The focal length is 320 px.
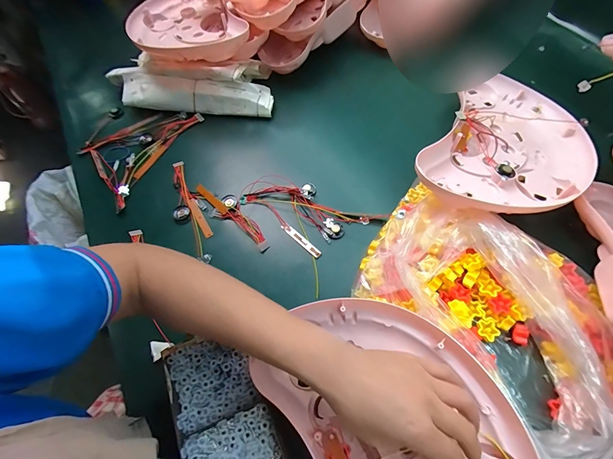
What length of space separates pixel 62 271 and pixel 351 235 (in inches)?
13.98

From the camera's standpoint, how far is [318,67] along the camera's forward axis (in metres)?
0.657

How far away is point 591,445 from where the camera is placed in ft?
1.000

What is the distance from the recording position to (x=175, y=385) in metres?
0.383

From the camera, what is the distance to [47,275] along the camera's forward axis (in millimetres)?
238

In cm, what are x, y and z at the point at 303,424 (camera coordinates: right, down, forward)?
(-0.3, 20.6, 34.0)

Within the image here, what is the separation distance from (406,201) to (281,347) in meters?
0.312

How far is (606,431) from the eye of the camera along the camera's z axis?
29.6 centimetres

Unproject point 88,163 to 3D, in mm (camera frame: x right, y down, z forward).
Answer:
(-439, -132, 649)

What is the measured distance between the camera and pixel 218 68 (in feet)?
2.019

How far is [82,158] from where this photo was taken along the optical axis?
64.3 cm

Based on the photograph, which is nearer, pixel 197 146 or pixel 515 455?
pixel 515 455

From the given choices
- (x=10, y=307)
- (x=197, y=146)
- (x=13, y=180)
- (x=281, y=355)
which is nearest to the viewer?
(x=10, y=307)

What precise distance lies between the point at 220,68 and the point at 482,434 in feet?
2.244

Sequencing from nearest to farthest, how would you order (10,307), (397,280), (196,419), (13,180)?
(10,307)
(196,419)
(397,280)
(13,180)

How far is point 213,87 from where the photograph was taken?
2.050 ft

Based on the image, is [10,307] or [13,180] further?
[13,180]

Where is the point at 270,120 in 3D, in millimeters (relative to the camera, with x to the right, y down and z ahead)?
(-68, -208, 613)

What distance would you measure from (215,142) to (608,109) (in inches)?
33.30

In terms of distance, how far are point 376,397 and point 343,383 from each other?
3.0 cm

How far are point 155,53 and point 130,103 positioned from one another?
135mm

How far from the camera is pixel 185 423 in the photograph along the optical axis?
0.357 metres

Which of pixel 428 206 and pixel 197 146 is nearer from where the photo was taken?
pixel 428 206
